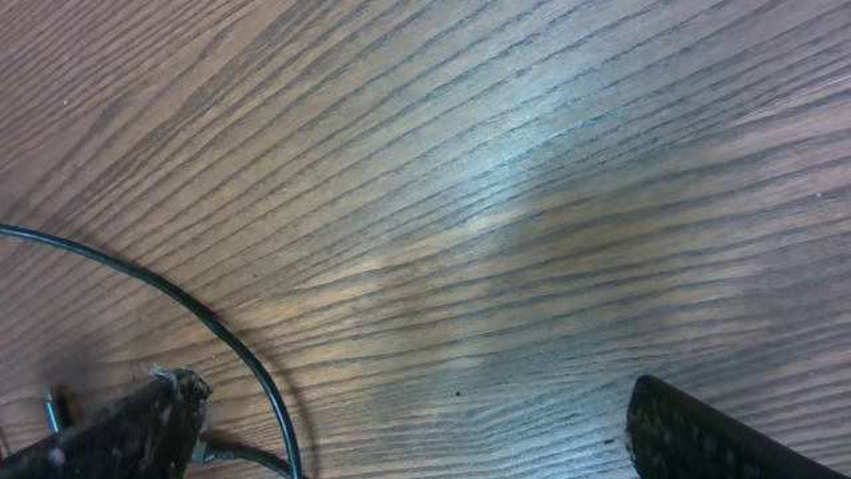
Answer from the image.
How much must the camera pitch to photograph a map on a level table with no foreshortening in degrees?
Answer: 18
